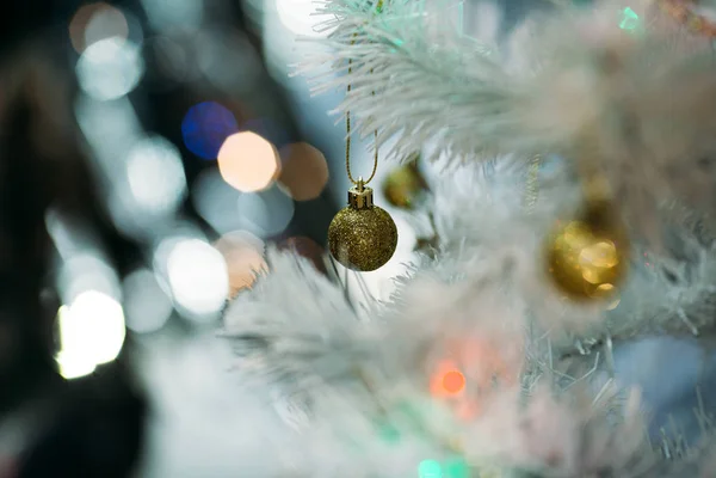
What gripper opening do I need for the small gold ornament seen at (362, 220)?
2.7 cm
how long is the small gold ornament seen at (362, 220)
10.5 cm
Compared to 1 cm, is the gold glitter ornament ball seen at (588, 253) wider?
yep
